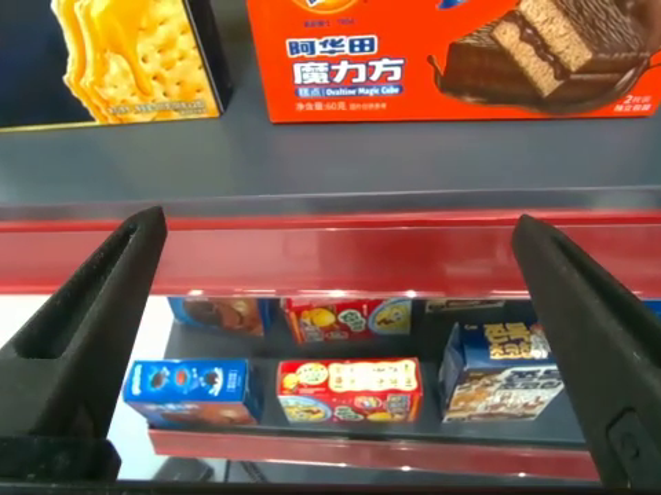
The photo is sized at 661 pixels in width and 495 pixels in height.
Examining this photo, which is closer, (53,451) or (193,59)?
(53,451)

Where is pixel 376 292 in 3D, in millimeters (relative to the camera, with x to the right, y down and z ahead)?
(21, 21, 212)

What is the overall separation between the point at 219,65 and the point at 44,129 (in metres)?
0.104

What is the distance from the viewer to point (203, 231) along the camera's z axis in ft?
0.651

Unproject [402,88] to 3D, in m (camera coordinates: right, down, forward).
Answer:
(0.033, -0.075, 0.216)

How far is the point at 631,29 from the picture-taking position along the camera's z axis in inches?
7.63

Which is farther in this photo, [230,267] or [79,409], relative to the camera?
[230,267]

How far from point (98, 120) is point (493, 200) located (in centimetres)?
20.0

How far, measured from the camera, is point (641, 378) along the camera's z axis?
0.266 ft

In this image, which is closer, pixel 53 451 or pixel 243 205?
pixel 53 451

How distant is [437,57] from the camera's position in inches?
8.06

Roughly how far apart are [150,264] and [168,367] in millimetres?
395

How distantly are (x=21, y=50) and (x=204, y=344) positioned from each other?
0.436 meters

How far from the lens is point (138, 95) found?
8.64 inches

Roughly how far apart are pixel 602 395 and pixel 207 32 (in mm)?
204

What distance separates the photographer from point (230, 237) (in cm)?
20.0

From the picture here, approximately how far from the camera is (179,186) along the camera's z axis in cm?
20.8

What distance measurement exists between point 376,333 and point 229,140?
0.391m

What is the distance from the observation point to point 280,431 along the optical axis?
0.506 metres

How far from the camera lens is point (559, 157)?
0.694ft

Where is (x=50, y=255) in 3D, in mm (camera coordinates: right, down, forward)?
(-134, 4, 208)
